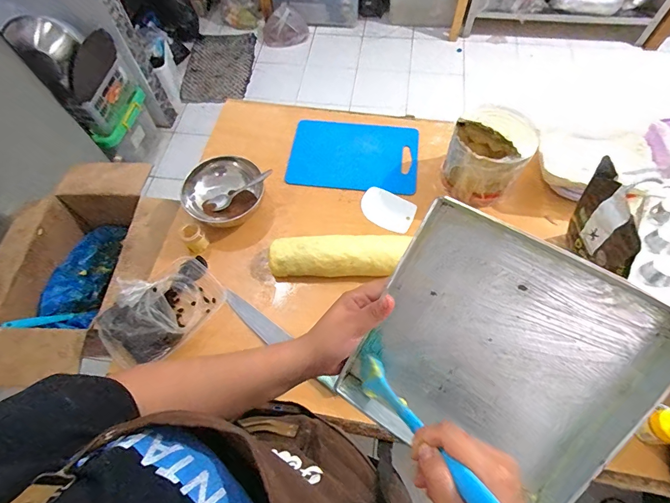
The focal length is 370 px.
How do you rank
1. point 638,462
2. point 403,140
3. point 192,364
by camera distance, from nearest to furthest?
point 192,364 → point 638,462 → point 403,140

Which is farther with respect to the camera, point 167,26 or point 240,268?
point 167,26

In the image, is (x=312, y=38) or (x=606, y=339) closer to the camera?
(x=606, y=339)

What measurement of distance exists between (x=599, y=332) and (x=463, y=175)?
0.47 m

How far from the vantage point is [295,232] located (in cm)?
79.4

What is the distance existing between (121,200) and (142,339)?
42.2cm

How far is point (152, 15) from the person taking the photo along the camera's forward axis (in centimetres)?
193.4

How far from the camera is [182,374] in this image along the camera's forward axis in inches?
14.69

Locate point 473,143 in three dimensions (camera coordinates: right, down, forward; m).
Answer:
(0.285, -0.220, 0.766)

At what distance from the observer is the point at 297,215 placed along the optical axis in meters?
0.81

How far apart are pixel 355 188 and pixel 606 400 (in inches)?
24.37

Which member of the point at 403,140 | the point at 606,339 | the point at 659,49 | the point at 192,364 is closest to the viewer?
the point at 606,339

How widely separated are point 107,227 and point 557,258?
1001 millimetres

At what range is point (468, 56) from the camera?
2128mm

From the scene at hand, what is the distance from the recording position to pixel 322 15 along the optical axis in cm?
211.4

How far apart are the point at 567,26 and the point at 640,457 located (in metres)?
2.26

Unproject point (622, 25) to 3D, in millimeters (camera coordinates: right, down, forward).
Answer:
(1494, -1168, 1962)

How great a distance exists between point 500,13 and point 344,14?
0.85 meters

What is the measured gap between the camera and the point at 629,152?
77.4cm

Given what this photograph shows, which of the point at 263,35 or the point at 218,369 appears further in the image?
the point at 263,35

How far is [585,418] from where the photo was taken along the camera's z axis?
1.135 ft

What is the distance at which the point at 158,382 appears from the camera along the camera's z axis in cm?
36.1

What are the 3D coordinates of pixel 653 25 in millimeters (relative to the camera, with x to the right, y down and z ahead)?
(1610, -1139, 1911)
